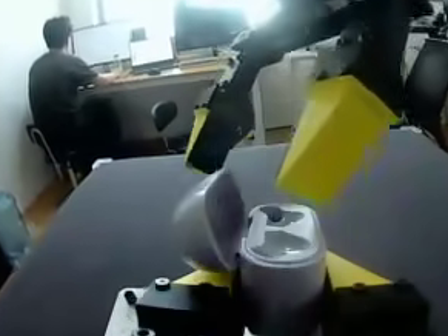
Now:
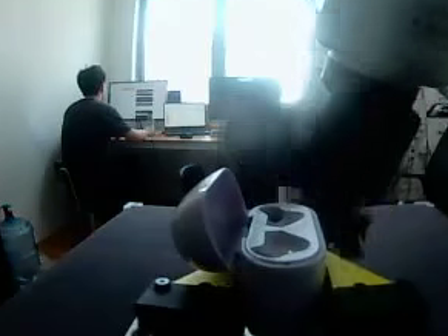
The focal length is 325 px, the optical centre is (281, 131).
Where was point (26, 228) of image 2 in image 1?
[9, 201]
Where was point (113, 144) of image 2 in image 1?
[82, 92]
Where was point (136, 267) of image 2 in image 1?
[110, 240]
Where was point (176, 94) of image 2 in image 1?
[140, 31]
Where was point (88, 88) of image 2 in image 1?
[53, 40]
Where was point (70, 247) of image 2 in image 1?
[55, 208]
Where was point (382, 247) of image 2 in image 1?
[373, 185]
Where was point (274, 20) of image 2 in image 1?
out of view
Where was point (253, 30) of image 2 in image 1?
out of view
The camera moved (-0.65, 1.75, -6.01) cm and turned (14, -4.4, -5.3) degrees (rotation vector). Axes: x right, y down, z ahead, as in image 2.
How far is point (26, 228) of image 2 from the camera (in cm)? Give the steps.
Same point in image 1: (9, 201)
Lens distortion: too large to triangulate
Depth by eye ≈ 128.6 cm
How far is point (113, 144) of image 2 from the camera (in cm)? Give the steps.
Same point in image 1: (82, 92)
Lens distortion: too large to triangulate
Depth by eye ≈ 193.0 cm
